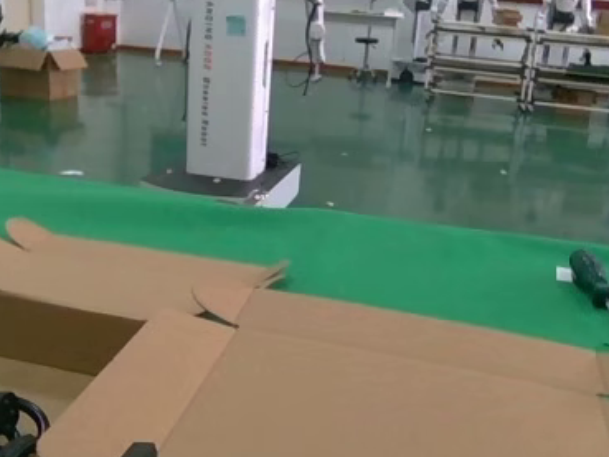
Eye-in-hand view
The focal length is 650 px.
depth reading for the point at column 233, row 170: 9 feet
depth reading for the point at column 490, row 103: 21 feet
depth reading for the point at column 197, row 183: 8 feet
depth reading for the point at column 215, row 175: 9 feet
